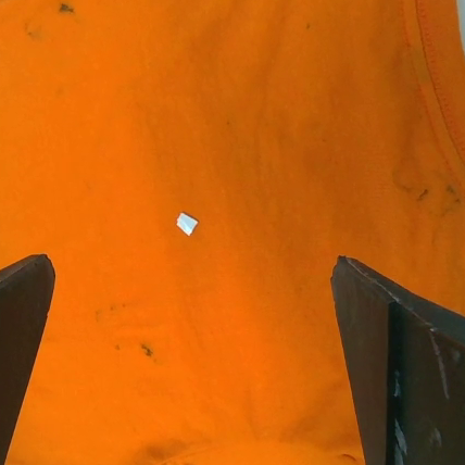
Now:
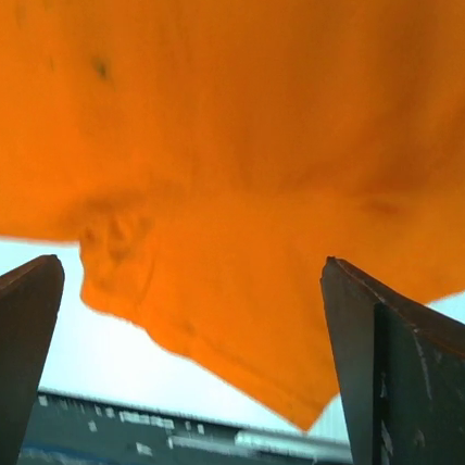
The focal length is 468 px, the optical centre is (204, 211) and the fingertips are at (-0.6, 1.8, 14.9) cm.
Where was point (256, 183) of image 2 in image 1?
[262, 435]
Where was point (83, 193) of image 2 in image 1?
[144, 442]
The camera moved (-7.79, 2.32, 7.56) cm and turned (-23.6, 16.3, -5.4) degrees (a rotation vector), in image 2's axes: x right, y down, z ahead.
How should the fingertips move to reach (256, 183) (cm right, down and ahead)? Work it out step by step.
Match in image 1: (262, 435)
Lens distortion: small
Without the rotation = (262, 435) rotated by (23.6, -16.3, 5.4) degrees = (116, 225)
Disparity in x = 116 - 256 = -140 px
Pixels from centre = 116 - 204 = -88 px
Depth = (focal length * move right - pixels from centre * move ahead) / disparity = (468 * (-7.79) - (-88) * 7.56) / (-140) = (-3645.72 - (-665.28)) / (-140) = -2980.44 / (-140) = 21.3 cm
Right of the camera = (x - centre x) * depth / focal length = (256 - 204) * 21.3 / 468 = 2.4 cm
Down from the camera = (y - centre y) * depth / focal length = (183 - 211) * 21.3 / 468 = -1.3 cm
Offset = (right, down, depth) - fingertips = (2.4, -1.3, 21.3) - (-0.6, 1.8, 14.9) = (3.0, -3.1, 6.4) cm
Between the fingers? no
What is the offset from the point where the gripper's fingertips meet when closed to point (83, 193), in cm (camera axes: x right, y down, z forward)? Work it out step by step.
Match in image 1: (144, 442)
Lens distortion: small
Without the rotation = (144, 442) rotated by (23.6, -16.3, 5.4) degrees = (0, 229)
Disparity in x = 0 - 83 = -83 px
Pixels from centre = 0 - 204 = -204 px
Depth = (focal length * move right - pixels from centre * move ahead) / disparity = (468 * (-7.79) - (-204) * 7.56) / (-83) = (-3645.72 - (-1542.24)) / (-83) = -2103.48 / (-83) = 25.3 cm
Right of the camera = (x - centre x) * depth / focal length = (83 - 204) * 25.3 / 468 = -6.5 cm
Down from the camera = (y - centre y) * depth / focal length = (193 - 211) * 25.3 / 468 = -1.0 cm
Offset = (right, down, depth) - fingertips = (-6.5, -1.0, 25.3) - (-0.6, 1.8, 14.9) = (-5.9, -2.8, 10.4) cm
Between the fingers? no
